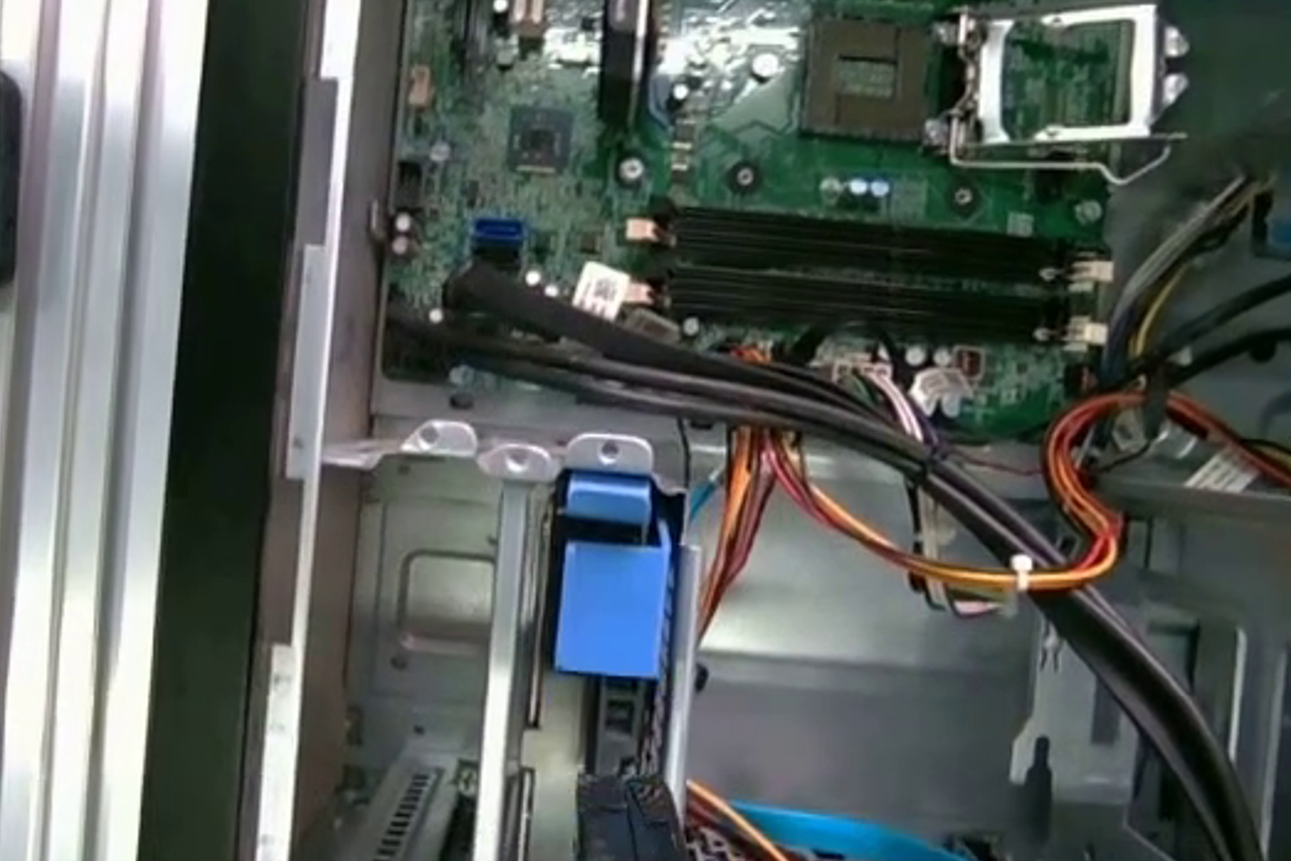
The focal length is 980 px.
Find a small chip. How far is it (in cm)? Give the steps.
Pixel: (536, 129)
Edge pixels: (510, 138), (572, 143)
Span in pixels = sqrt((572 - 510)^2 + (143 - 138)^2) = 62 px
Real span: about 2.1 cm
Distance = focal length * real span / span in pixels = 980 * 2.1 / 62 = 33.2 cm
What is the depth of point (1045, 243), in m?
0.33
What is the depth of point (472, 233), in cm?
33.4
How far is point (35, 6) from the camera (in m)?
0.35
